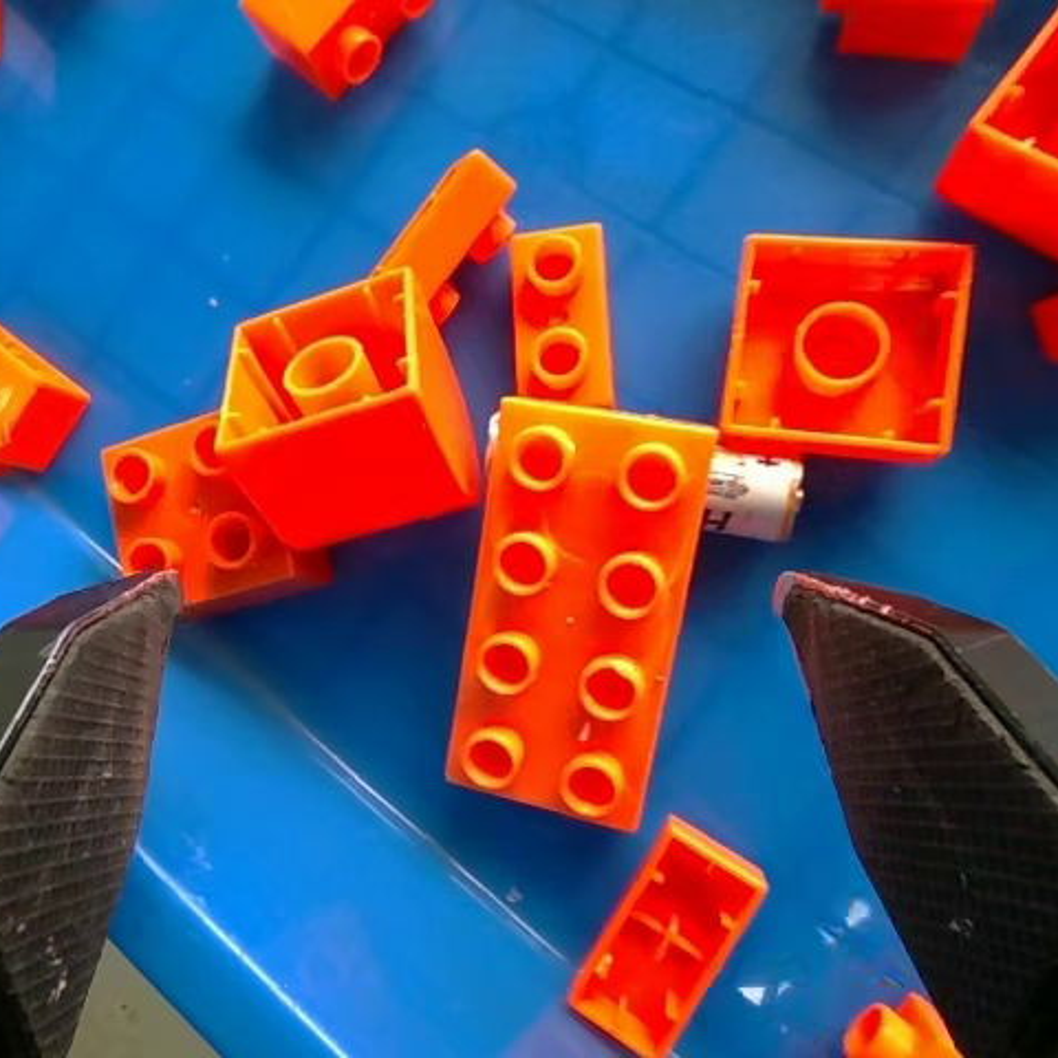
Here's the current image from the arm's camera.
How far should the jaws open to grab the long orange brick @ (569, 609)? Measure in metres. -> Roughly 0.030 metres.
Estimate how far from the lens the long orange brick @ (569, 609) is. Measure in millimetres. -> Roughly 129 millimetres.
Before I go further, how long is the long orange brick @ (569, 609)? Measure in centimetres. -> Roughly 6.0 centimetres.
